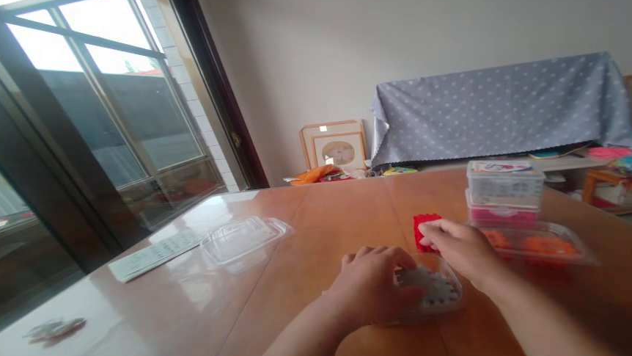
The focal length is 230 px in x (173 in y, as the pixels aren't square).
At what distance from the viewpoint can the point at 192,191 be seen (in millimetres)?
2141

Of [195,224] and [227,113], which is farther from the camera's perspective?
[227,113]

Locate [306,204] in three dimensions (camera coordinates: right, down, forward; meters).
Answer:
(-0.026, 0.114, 0.820)

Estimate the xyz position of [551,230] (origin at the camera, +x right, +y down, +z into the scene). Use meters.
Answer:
(0.423, 0.125, 0.387)

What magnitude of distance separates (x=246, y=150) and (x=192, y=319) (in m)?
1.428

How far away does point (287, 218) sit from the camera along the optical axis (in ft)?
2.419

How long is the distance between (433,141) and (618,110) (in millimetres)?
1081

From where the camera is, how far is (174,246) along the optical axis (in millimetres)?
733

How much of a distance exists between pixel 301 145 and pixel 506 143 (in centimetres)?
144.1

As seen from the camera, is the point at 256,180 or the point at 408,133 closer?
the point at 408,133

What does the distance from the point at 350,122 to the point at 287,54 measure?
0.802 m

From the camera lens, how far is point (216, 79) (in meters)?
1.427

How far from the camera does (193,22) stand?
4.117 ft

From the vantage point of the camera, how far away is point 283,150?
6.156ft

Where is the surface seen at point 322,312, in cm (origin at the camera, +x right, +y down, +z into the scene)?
(1.0, 18.3, 27.0)

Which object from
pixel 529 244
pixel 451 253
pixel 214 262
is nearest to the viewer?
pixel 451 253

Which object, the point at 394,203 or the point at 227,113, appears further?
the point at 227,113

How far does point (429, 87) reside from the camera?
1246 mm

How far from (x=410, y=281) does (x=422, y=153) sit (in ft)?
4.303

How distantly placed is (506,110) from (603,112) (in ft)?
1.852

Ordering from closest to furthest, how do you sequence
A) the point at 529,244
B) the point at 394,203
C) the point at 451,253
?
the point at 451,253 → the point at 529,244 → the point at 394,203

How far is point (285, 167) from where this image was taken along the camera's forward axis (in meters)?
1.948

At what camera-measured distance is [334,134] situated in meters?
1.747
